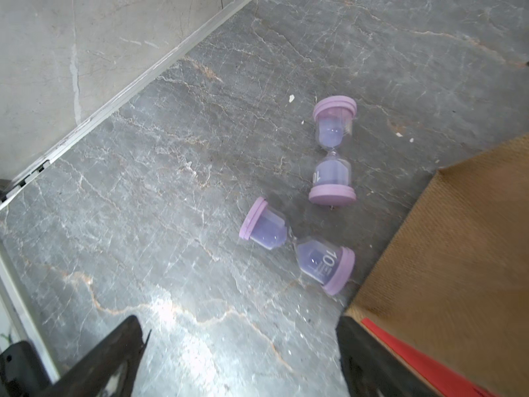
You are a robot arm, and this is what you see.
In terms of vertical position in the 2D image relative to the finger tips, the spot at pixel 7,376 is further down.
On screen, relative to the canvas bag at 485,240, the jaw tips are lower.
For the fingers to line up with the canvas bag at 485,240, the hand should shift 18.4 cm to the right.
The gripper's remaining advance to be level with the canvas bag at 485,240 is 7.7 cm.
